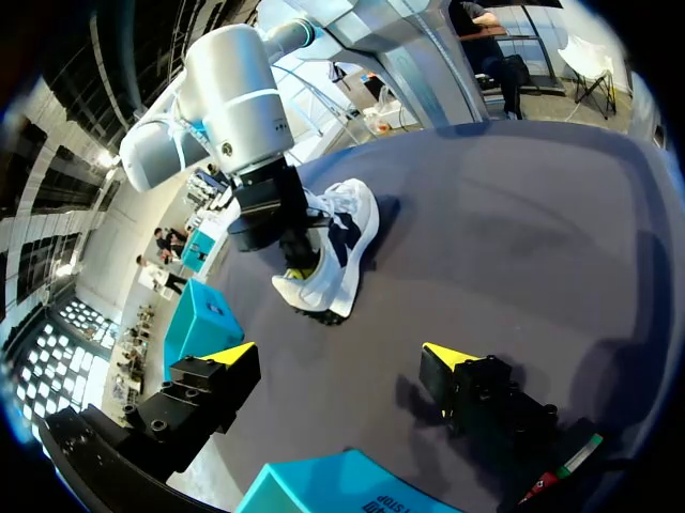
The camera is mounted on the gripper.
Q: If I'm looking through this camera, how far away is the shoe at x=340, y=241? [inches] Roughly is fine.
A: 14 in
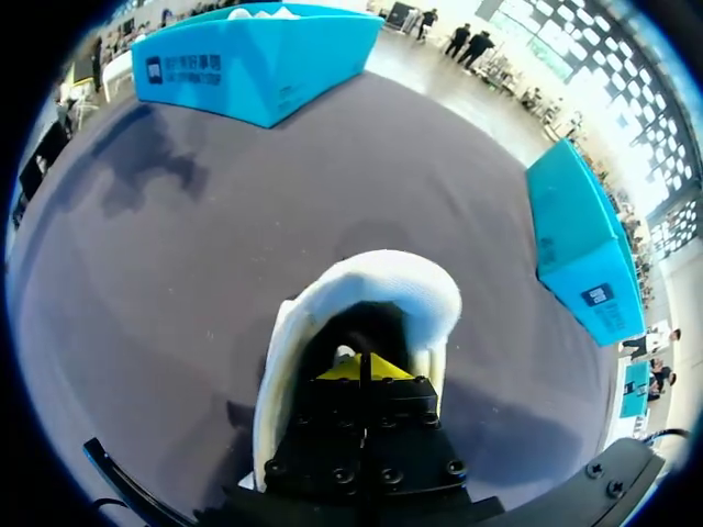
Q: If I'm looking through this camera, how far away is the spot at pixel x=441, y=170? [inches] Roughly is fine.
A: 11 in
